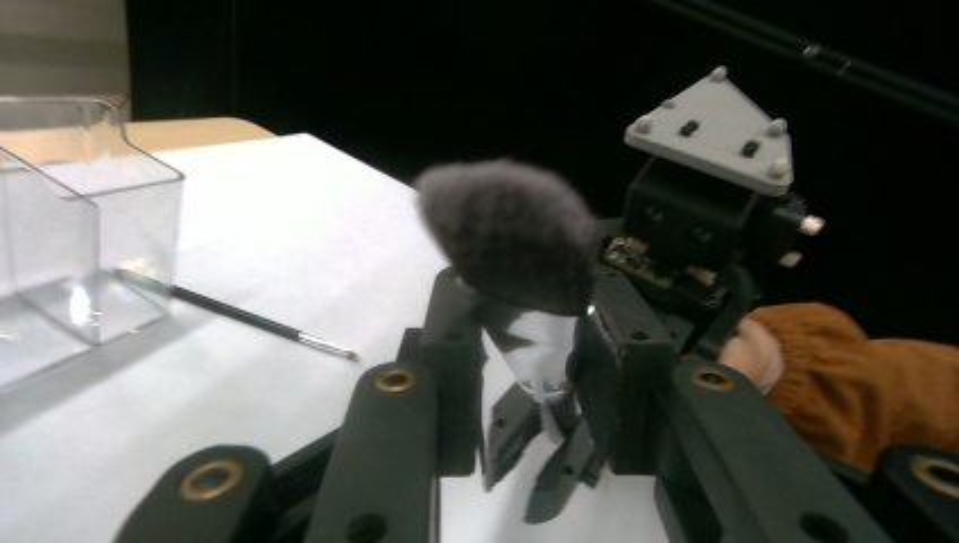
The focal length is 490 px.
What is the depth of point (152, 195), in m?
0.22
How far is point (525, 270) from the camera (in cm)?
7.6
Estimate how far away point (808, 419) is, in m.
0.25
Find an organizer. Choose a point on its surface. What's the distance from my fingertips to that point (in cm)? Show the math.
Where the fingertips would meet: pixel (524, 300), depth ≈ 11.2 cm
Organizer: pixel (91, 195), depth ≈ 19.4 cm
Forward = object depth - fingertip depth = 19.4 - 11.2 = 8.2 cm
Right of the fingertips ≈ -16.5 cm
Down from the fingertips ≈ -3.7 cm
Distance = sqrt(forward^2 + right^2 + down^2) = sqrt(8.2^2 + (-16.5)^2 + (-3.7)^2) = 18.8 cm
